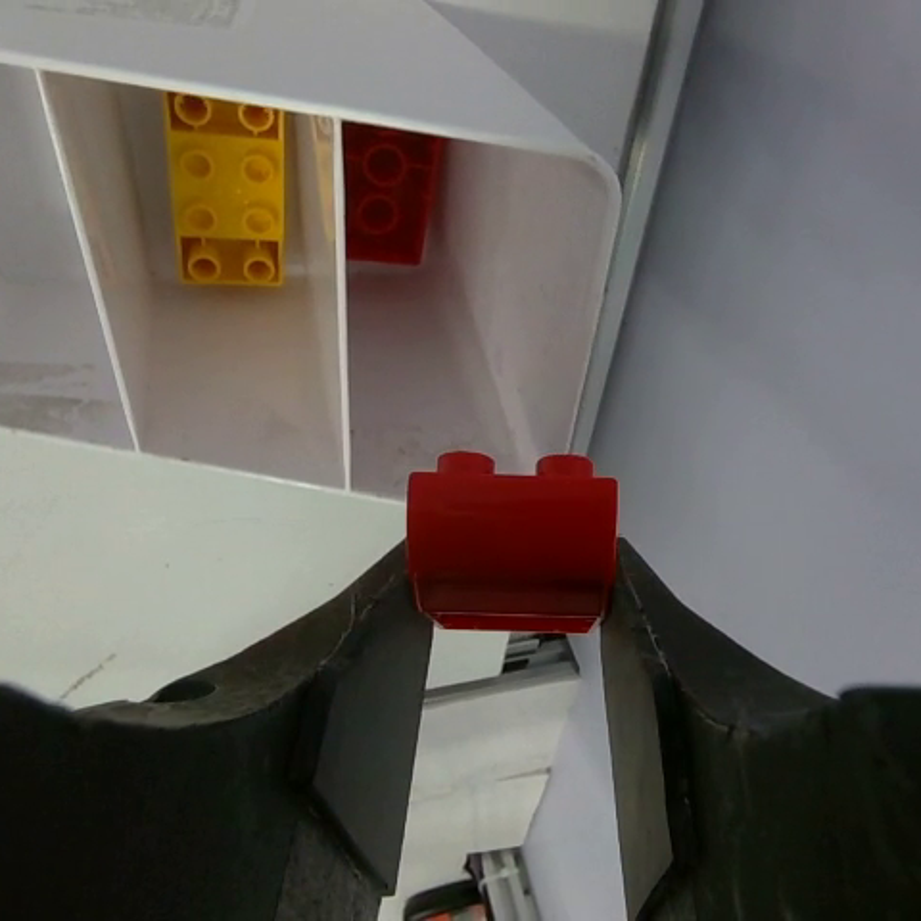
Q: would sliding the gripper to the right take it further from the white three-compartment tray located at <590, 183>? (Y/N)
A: N.
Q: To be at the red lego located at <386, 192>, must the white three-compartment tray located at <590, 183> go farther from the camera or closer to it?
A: farther
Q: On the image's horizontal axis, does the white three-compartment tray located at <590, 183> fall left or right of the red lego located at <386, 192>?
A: right
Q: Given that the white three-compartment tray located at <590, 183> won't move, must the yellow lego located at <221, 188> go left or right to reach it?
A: right
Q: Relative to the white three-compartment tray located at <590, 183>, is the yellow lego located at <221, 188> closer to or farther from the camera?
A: farther
